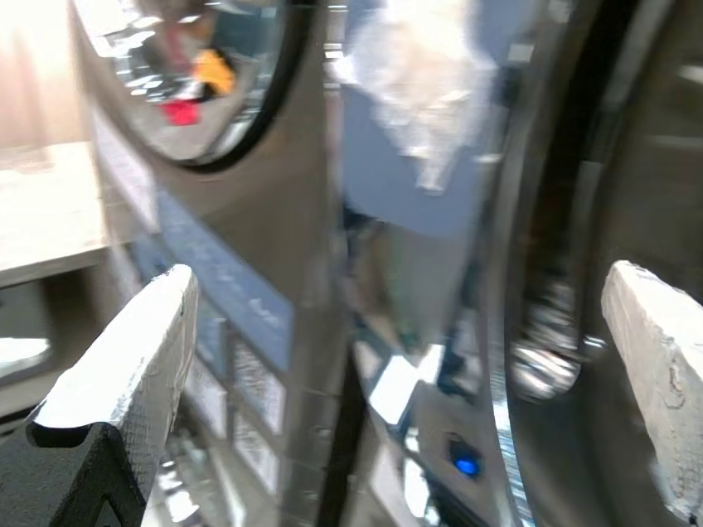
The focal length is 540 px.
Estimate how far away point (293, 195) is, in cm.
44.9
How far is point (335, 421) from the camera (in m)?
0.58
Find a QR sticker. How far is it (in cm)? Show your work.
Position in the image: (255, 452)
Opposite edges: (235, 426), (277, 480)
Apparent size = sqrt((277 - 235)**2 + (480 - 426)**2) = 68 px
Physical size ~ 9.5 cm
Depth = focal length * physical size / apparent size = 540 * 9.5 / 68 = 75.4 cm
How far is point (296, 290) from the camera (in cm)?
49.7
